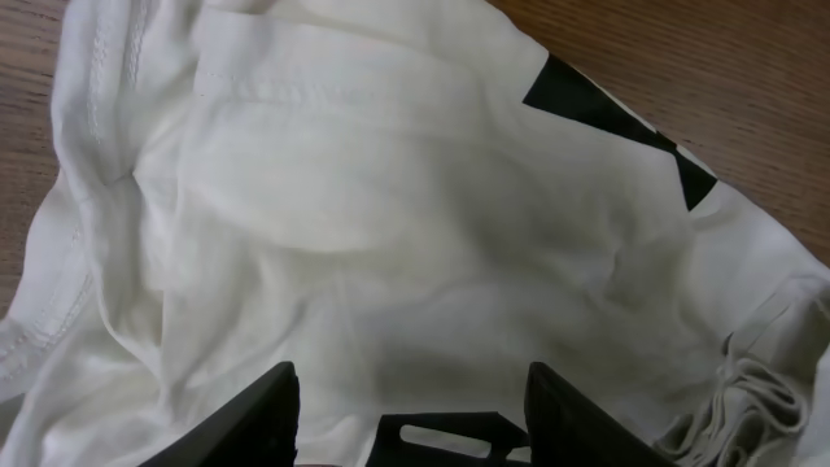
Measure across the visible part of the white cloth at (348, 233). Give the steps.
Actual size ≈ 29.5 cm
Edges: (29, 233), (789, 233)
Apparent size = 789 − 29 = 760 px
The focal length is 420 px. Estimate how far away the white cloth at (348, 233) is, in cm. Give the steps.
Depth = focal length × actual size ÷ apparent size = 420 × 29.5 ÷ 760 = 16.3 cm
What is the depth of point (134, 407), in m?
0.143
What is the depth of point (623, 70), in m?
0.158
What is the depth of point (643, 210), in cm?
16.7
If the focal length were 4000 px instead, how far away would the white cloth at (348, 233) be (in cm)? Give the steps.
Depth = focal length × actual size ÷ apparent size = 4000 × 29.5 ÷ 760 = 155.3 cm
